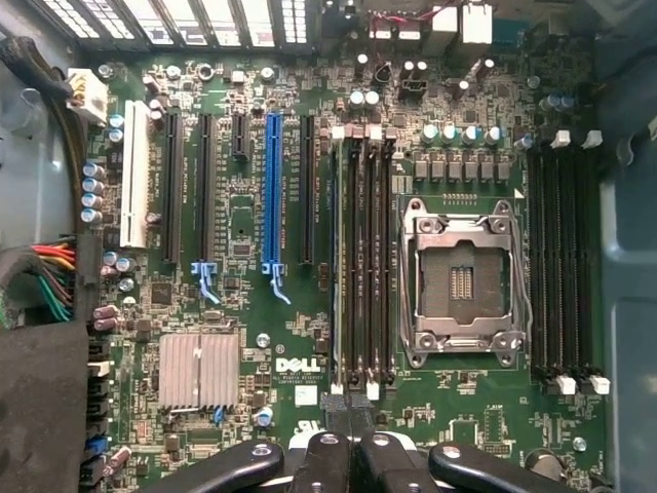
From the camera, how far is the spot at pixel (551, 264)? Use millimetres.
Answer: about 252 mm
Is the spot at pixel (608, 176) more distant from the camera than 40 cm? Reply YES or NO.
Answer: NO
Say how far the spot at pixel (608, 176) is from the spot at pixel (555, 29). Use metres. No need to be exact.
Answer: about 0.10 m
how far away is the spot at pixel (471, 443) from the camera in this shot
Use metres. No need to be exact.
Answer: about 0.25 m
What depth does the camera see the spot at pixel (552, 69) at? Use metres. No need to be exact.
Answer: about 0.26 m
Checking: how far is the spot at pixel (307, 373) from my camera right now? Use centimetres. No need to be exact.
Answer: about 25 cm
